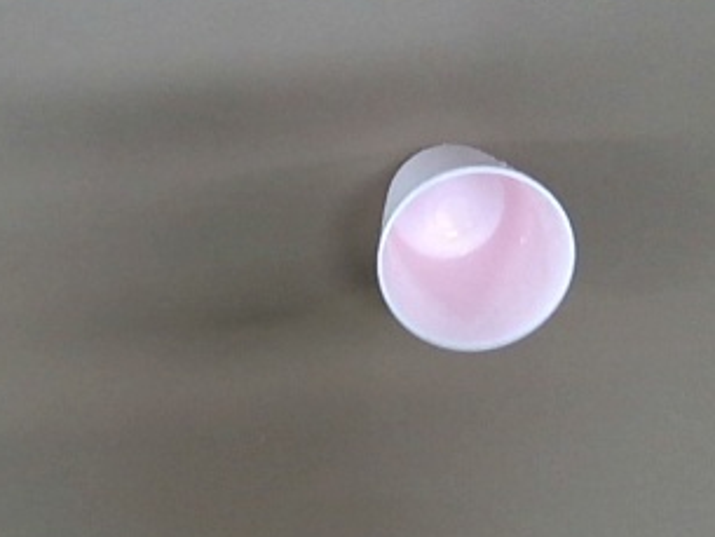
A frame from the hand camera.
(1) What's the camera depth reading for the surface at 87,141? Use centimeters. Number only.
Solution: 41.2
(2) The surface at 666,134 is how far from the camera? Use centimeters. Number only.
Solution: 43.7
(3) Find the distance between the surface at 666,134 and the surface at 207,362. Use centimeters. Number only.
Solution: 24.6
